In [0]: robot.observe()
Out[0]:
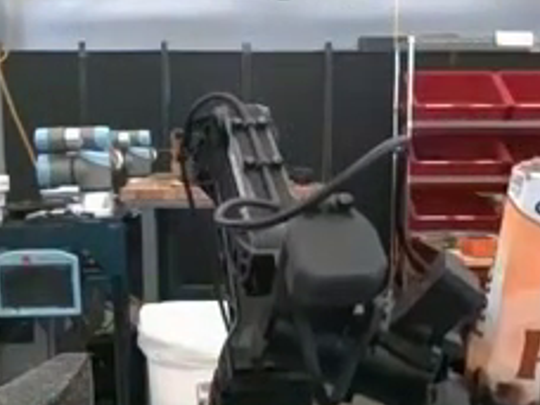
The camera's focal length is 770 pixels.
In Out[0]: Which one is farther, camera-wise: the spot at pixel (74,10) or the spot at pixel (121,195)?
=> the spot at pixel (74,10)
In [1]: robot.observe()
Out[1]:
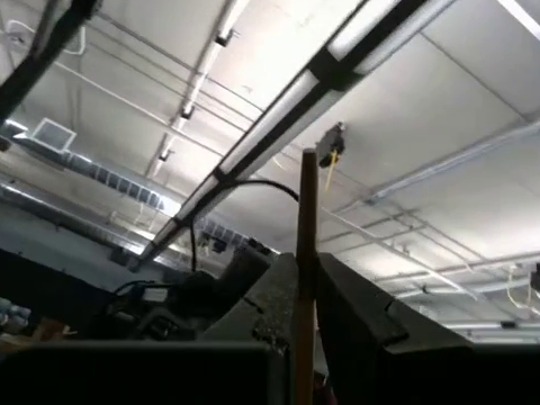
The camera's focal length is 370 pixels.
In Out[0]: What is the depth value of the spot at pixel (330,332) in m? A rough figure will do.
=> 0.5 metres
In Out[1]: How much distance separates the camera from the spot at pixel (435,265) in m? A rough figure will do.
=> 3.8 metres
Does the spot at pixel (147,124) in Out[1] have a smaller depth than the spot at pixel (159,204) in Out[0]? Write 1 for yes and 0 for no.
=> 0
